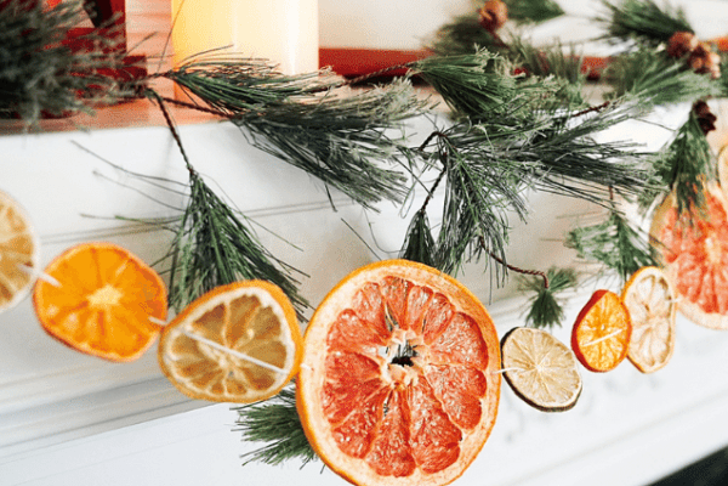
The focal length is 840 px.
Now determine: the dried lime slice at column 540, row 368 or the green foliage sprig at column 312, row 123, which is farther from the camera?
The dried lime slice.
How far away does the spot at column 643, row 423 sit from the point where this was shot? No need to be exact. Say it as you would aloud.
Seventy-four centimetres.
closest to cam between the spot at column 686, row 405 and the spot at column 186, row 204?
The spot at column 186, row 204.
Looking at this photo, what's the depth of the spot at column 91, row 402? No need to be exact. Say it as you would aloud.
Thirty-nine centimetres.
